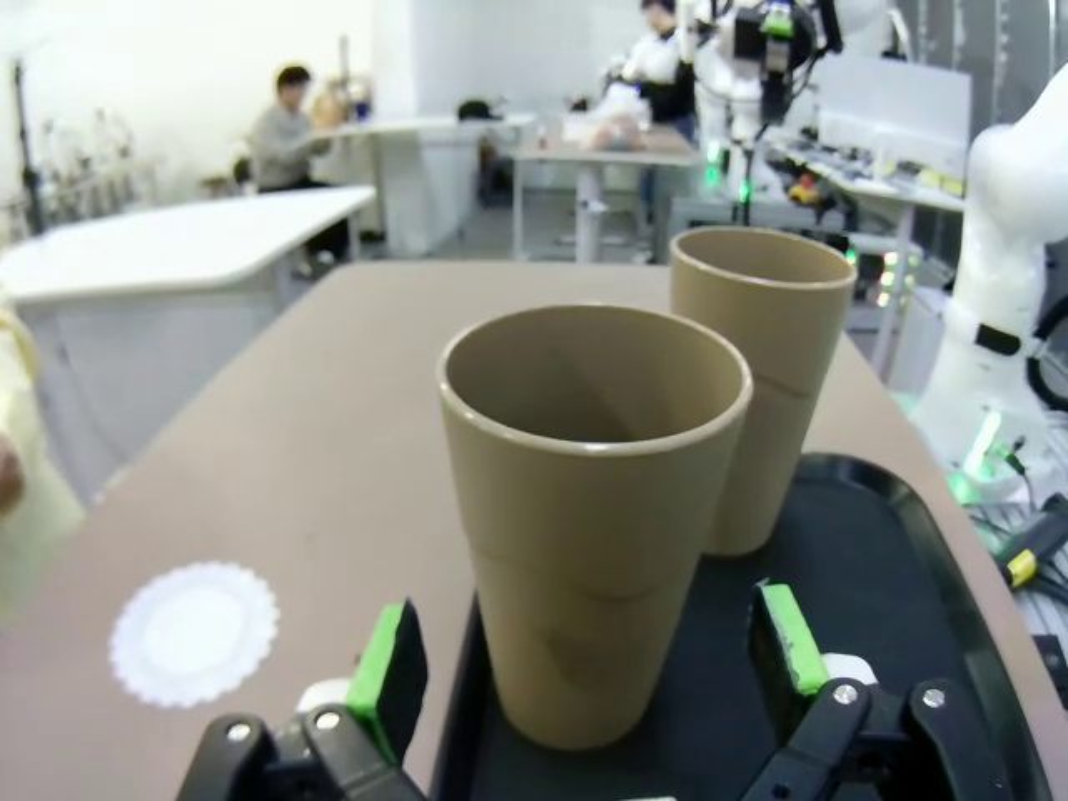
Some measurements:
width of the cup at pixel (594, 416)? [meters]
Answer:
Around 0.070 m across.
